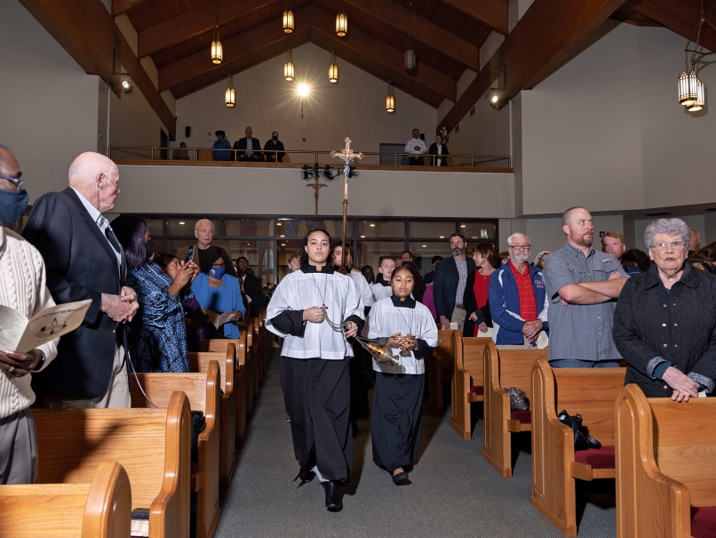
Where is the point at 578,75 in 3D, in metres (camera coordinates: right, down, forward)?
(4.33, -3.80, 11.94)

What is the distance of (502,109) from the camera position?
509 inches

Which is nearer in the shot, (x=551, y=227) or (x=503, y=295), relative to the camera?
(x=503, y=295)

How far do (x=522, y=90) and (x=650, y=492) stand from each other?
35.2ft

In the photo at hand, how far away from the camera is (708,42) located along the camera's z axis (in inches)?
397

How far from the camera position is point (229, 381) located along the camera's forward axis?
13.4 ft

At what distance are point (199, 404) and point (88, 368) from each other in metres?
0.99

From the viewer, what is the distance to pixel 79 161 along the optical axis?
2.48 meters

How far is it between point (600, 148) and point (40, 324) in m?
12.0

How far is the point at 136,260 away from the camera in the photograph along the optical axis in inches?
121

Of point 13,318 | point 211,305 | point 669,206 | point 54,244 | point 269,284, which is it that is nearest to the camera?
point 13,318

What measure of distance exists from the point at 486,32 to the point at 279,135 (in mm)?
6461

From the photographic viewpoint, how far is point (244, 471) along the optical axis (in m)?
4.25

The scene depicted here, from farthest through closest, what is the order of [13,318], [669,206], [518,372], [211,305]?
[669,206] > [211,305] > [518,372] > [13,318]

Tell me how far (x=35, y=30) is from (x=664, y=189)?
1144cm

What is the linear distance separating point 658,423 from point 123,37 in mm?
12429

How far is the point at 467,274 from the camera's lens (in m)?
6.79

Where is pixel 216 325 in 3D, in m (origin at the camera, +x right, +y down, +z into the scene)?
(-1.28, 0.51, 5.51)

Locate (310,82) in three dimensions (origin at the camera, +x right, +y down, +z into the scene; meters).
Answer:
(-1.35, -5.30, 17.30)

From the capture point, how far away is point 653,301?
2.85 metres

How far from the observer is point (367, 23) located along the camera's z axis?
14680mm

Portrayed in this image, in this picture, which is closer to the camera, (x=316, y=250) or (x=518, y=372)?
(x=316, y=250)
